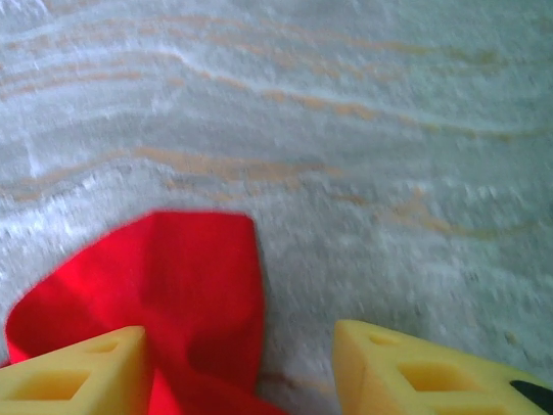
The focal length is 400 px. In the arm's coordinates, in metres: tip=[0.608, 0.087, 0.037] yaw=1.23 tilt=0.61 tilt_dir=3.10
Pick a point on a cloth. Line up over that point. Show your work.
Cloth: at (178, 274)
Going straight down, the gripper lands at: (248, 334)
Error right in the picture ~ -0.018 m
Error up in the picture ~ 0.015 m
Picture right, in the arm's axes = (cos(yaw), sin(yaw)) = (cos(1.23), sin(1.23)) = (0.334, 0.942)
Picture up, in the arm's axes = (-sin(yaw), cos(yaw)) = (-0.942, 0.334)
Move = error right * picture right + error up * picture up = -0.018 * (0.334, 0.942) + 0.015 * (-0.942, 0.334) = (-0.020, -0.012) m
New position = tip + move = (0.608, 0.087) + (-0.020, -0.012) = (0.588, 0.075) m
Distance to move = sqrt((-0.020)**2 + (-0.012)**2) = 0.023 m
Lined up before moving (within 0.02 m)? 0.023 >= 0.02, so no
